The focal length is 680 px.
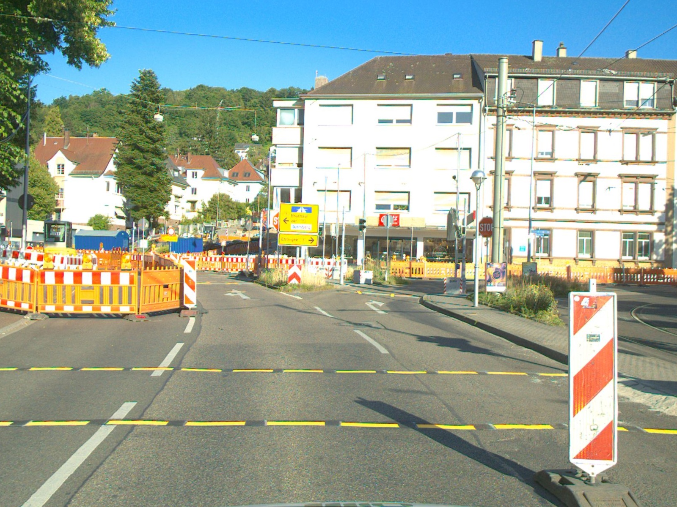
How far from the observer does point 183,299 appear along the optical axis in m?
16.7

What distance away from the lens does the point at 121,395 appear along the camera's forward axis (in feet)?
23.5

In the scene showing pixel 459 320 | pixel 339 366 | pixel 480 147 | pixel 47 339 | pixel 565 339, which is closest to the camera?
pixel 339 366

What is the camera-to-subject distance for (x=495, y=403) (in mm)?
7206

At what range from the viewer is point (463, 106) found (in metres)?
48.4

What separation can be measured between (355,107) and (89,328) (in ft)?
126

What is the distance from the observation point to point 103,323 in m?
14.3

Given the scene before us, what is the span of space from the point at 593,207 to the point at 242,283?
28.3 meters

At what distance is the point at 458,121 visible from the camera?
53.0 metres

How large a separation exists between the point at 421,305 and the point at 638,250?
32.8 meters

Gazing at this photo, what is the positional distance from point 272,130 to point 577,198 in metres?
22.3

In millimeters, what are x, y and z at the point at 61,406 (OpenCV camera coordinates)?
(-2709, 1428, 6634)

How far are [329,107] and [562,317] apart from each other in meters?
34.0

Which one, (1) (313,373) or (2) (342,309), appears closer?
(1) (313,373)

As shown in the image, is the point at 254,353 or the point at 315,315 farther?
the point at 315,315

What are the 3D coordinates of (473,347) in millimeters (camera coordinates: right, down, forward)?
(2253, 1499, 11485)

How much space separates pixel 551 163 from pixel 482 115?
580 centimetres

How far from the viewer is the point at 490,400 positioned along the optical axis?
729cm

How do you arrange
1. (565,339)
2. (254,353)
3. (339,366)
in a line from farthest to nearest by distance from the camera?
(565,339) > (254,353) > (339,366)

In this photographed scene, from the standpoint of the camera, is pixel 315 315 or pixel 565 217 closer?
pixel 315 315

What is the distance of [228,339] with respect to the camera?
458 inches

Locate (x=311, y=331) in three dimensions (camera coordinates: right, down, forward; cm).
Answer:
(-52, 144, 1321)

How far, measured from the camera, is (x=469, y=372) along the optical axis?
8.99 m
